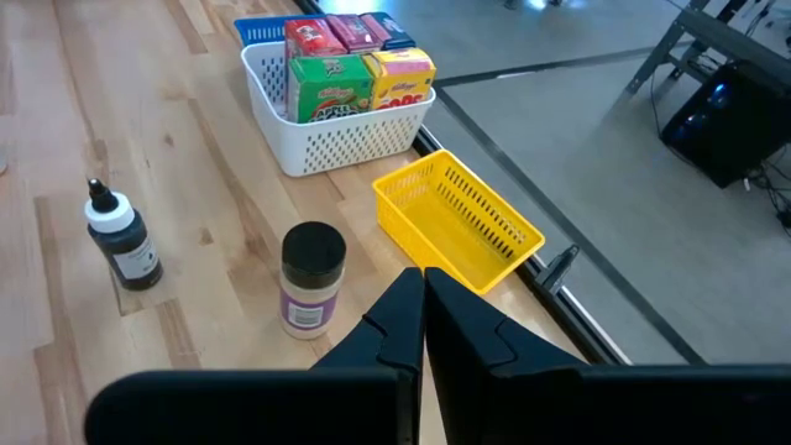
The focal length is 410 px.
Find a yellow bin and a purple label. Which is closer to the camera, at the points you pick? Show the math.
Yellow bin: pixel (462, 234), depth ≈ 45.5 cm
Purple label: pixel (305, 315), depth ≈ 31.8 cm
Compare the depths: 31.8 < 45.5
Closer: purple label
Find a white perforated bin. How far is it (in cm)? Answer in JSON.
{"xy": [323, 146], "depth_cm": 42.5}
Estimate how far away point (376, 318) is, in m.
0.076
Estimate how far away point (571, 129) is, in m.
2.215
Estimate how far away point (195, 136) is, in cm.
46.6
